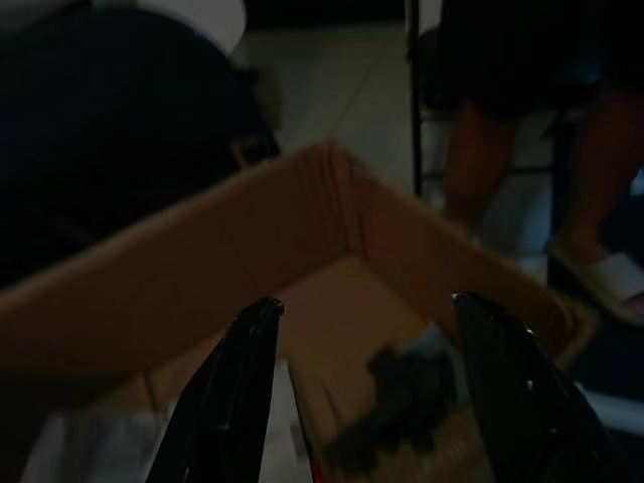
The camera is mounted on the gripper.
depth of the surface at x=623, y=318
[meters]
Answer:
0.832 m
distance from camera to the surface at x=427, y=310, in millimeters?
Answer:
409 mm
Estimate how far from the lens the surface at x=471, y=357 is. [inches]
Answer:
3.9 in
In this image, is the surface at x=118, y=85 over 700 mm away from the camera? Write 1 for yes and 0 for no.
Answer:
0
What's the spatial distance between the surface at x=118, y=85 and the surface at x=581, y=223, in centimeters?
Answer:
88.6 cm
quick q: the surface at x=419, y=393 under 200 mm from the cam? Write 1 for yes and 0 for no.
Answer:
0
